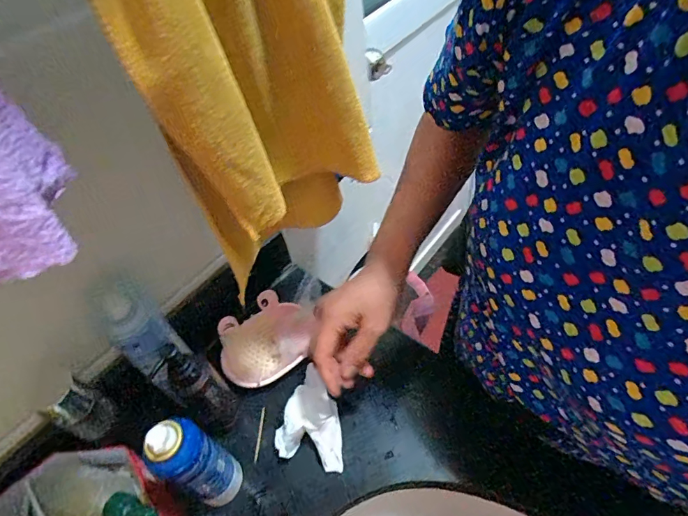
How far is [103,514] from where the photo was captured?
1.335 ft

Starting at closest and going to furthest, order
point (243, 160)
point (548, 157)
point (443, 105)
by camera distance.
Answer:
point (548, 157) < point (243, 160) < point (443, 105)

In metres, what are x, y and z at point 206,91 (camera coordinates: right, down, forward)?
(-0.079, -0.095, 0.245)

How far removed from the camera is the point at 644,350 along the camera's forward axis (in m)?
0.235

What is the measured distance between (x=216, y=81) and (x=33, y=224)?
0.406ft

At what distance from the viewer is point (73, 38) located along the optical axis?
1.172 ft

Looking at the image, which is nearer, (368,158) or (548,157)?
(548,157)

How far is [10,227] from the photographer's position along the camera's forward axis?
0.181m

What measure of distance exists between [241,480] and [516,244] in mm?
390

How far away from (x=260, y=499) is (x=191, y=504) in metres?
0.073

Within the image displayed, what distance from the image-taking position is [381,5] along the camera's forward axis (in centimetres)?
76.9

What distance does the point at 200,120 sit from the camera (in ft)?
0.827

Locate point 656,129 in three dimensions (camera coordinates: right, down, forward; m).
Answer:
(0.143, -0.059, 0.195)

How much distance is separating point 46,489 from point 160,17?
47.1 cm

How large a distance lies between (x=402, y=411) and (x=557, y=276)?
0.301m

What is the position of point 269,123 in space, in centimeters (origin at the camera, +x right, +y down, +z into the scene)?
(-5.5, -9.9, 31.6)

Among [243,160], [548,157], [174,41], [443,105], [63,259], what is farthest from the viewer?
[443,105]

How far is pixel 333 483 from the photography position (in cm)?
46.5

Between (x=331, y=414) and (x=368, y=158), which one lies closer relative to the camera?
(x=368, y=158)

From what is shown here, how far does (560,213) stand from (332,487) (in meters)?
0.374

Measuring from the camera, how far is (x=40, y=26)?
1.081 ft

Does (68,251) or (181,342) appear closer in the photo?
(68,251)

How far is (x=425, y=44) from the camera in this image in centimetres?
92.3
